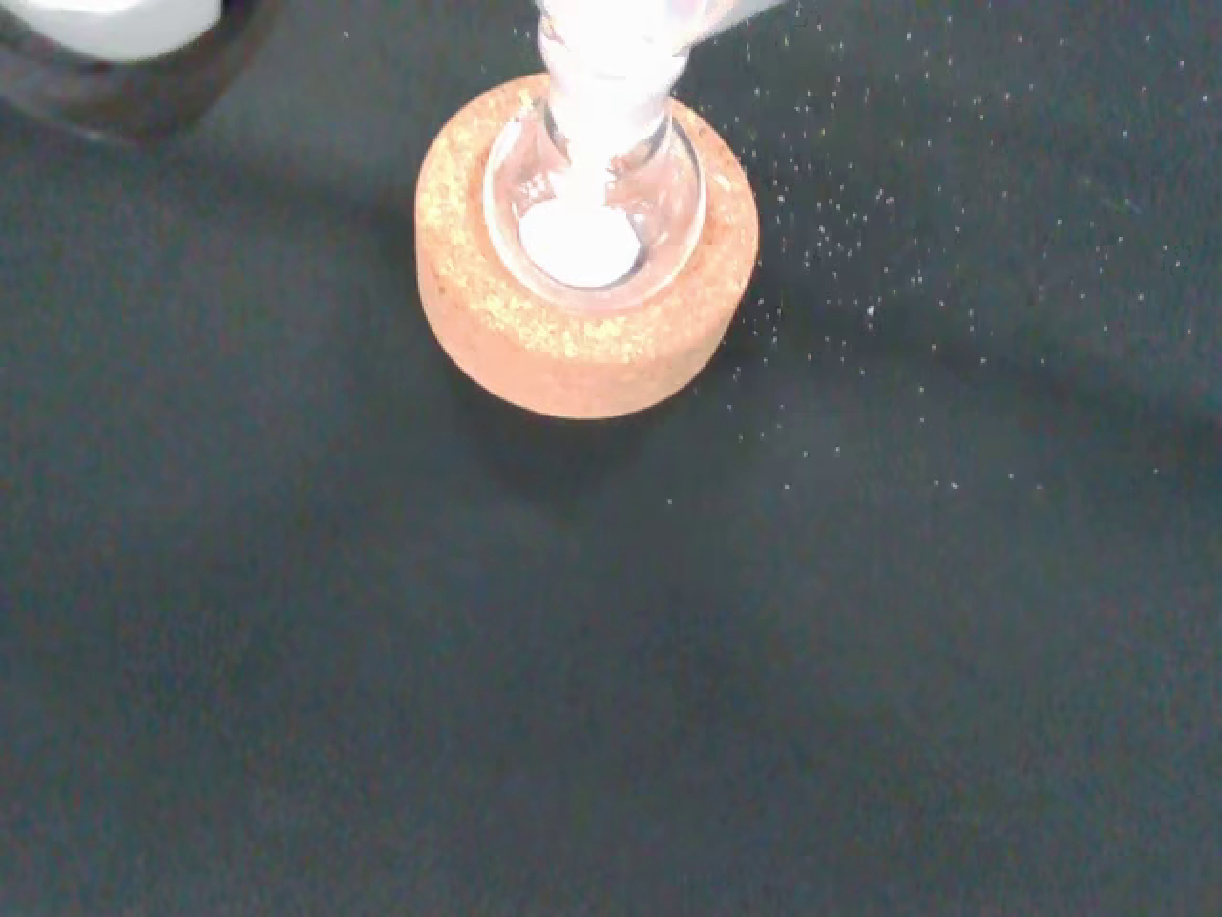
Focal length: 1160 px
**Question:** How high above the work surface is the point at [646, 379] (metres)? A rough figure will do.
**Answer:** 0.02 m

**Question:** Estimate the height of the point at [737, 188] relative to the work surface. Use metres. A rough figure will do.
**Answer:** 0.03 m

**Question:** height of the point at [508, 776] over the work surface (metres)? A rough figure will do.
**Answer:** 0.00 m

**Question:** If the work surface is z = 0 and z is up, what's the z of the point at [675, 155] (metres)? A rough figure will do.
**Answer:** 0.05 m

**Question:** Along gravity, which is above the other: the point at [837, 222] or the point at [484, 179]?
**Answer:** the point at [484, 179]

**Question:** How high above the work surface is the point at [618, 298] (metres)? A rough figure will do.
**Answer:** 0.03 m

